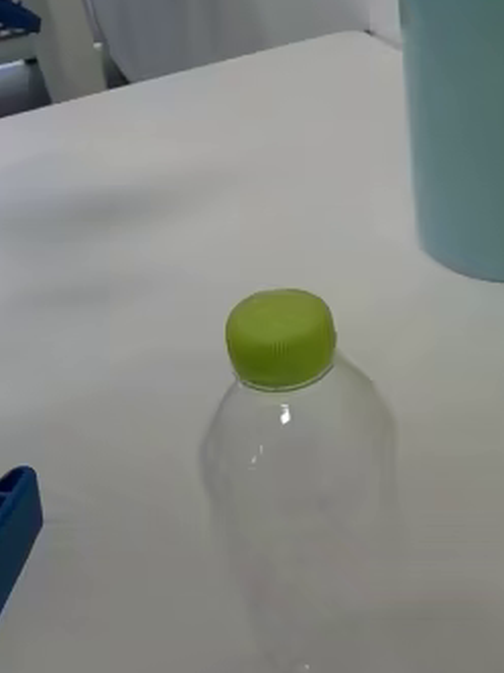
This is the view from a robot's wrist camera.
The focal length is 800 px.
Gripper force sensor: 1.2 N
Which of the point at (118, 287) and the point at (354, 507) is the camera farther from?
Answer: The point at (118, 287).
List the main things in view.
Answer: Capped bottle, white table, teal rounded object, dark blue part
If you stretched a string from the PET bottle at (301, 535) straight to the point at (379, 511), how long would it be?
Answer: 2.8 cm.
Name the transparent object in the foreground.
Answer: A plastic bottle
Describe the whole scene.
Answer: A clear plastic bottle with a green cap is on a white tabletop. A light teal, rounded object is partly visible at the upper right, and a dark blue part pokes in at the left edge. Some pale and blue items are visible beyond the table in the upper left.
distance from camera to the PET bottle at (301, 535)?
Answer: 24.7 cm.
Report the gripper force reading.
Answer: 1.2 N
